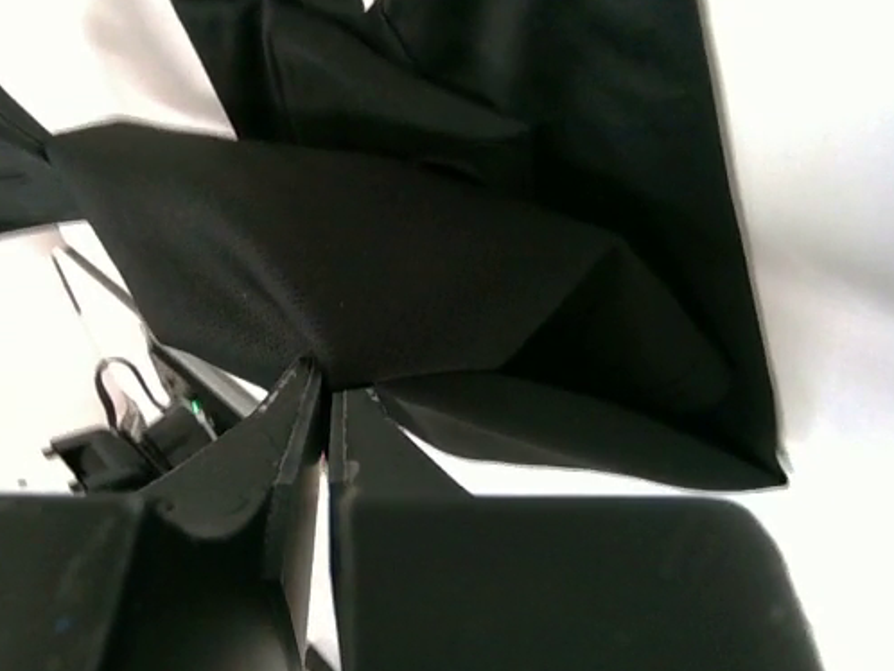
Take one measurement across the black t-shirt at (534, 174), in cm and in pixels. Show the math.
True span ~ 12.9 cm
Edge pixels: (224, 200), (723, 159)
Span in pixels = sqrt((723 - 224)**2 + (200 - 159)**2) = 501 px
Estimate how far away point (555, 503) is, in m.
0.035
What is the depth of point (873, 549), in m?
0.204
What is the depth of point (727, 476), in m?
0.213
